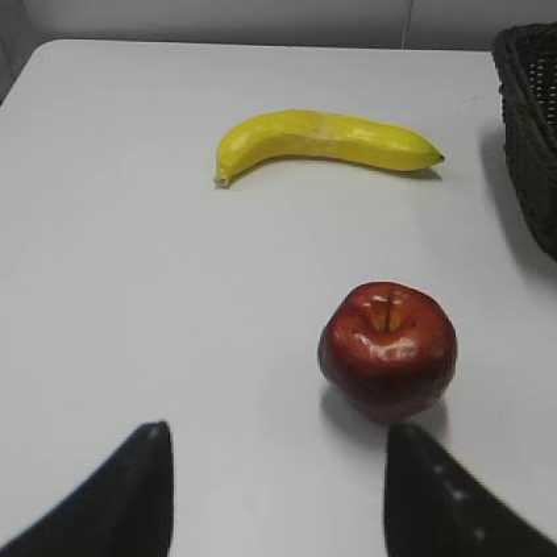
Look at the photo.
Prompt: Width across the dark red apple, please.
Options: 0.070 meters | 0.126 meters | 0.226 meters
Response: 0.070 meters

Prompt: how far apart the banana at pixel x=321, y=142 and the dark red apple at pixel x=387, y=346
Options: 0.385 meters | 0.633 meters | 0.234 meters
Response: 0.234 meters

